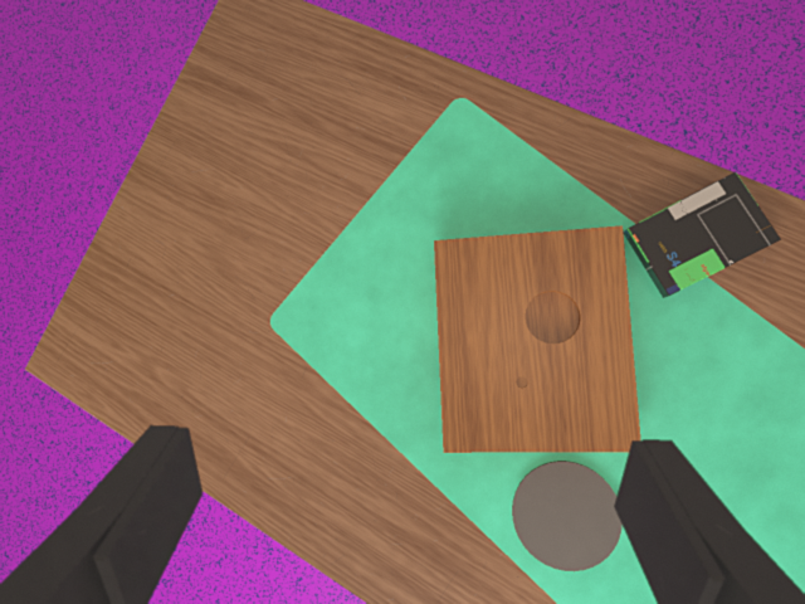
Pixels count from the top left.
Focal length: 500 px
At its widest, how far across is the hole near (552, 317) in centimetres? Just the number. 4.6
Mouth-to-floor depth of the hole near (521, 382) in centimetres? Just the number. 0.3
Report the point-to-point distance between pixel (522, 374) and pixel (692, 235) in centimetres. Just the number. 18.9
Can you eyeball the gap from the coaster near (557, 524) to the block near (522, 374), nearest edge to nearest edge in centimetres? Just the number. 1.3
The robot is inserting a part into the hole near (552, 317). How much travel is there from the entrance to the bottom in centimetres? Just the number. 0.8
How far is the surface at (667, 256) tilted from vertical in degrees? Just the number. 90
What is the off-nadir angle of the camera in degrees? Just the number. 12
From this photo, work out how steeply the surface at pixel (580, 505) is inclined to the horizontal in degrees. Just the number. 0
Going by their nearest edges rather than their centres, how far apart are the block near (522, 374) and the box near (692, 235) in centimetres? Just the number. 0.7
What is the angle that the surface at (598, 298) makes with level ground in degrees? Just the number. 0
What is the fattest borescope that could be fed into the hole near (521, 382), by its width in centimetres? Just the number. 1.0
